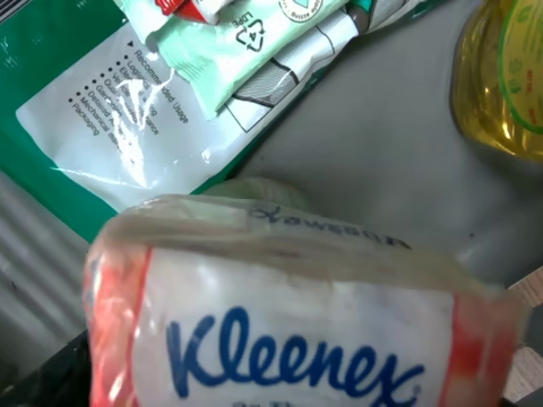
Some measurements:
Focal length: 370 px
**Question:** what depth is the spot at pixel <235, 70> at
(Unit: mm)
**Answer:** 111 millimeters

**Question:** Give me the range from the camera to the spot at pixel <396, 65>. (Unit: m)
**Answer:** 0.137 meters

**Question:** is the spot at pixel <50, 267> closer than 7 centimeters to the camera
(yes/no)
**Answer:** No

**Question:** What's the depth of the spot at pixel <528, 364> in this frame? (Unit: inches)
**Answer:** 4.8 inches

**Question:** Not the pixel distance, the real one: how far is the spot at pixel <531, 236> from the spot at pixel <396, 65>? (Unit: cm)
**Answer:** 8.8 centimeters

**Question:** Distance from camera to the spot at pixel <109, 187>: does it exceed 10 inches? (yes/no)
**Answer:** No

